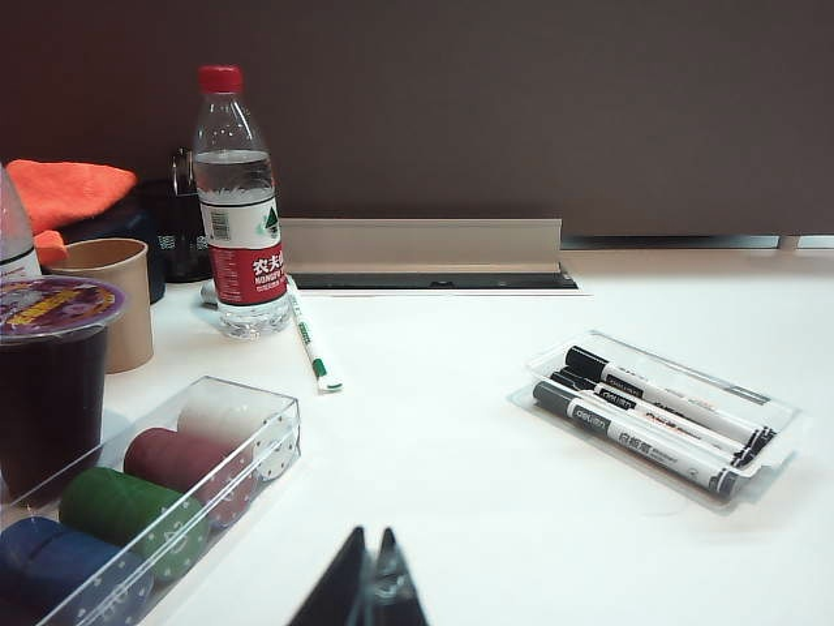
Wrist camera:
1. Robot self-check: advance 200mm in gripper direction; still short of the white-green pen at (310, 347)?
Yes
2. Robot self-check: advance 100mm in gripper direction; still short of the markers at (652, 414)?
Yes
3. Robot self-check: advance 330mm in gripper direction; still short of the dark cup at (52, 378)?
No
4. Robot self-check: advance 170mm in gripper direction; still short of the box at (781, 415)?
Yes
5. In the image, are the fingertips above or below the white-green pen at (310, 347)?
The fingertips appear below the white-green pen at (310, 347) in the image.
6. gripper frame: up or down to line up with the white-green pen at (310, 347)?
Move the gripper down.
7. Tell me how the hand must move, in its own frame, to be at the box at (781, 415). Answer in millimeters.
Using the gripper's own axes, the move from the fingertips to the box at (781, 415) is 234mm to the right, 163mm down and 241mm forward.
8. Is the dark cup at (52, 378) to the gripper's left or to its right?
The dark cup at (52, 378)? left.
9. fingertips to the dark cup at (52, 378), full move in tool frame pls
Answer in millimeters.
You'd move 191mm to the left, 103mm down and 192mm forward.
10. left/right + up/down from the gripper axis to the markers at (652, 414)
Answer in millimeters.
To center the markers at (652, 414) on the tool axis, the gripper moves 157mm to the right and 172mm down.
